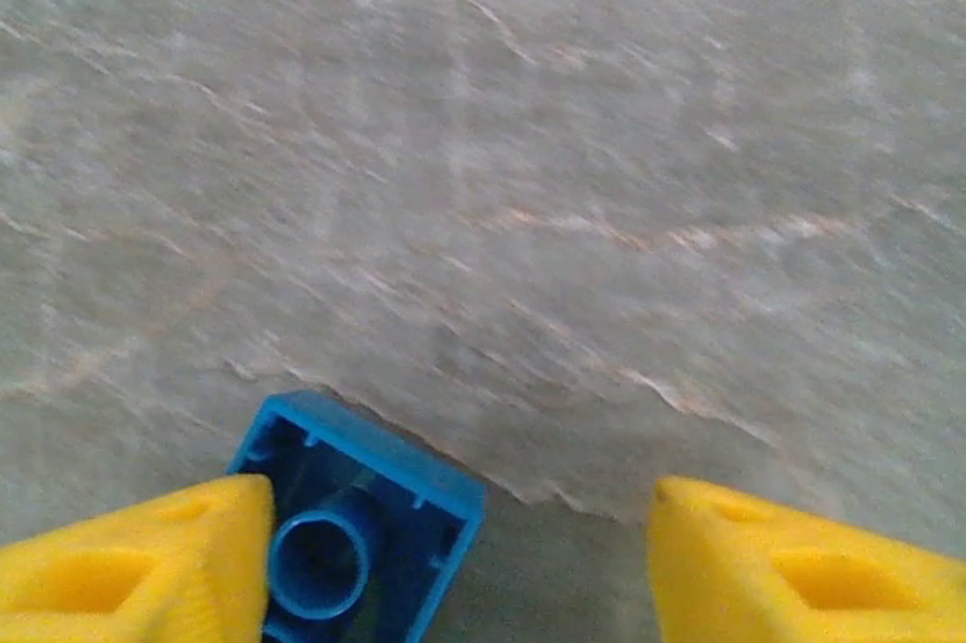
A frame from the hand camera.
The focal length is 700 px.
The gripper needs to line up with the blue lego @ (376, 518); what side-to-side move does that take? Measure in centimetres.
1.3 cm to the left
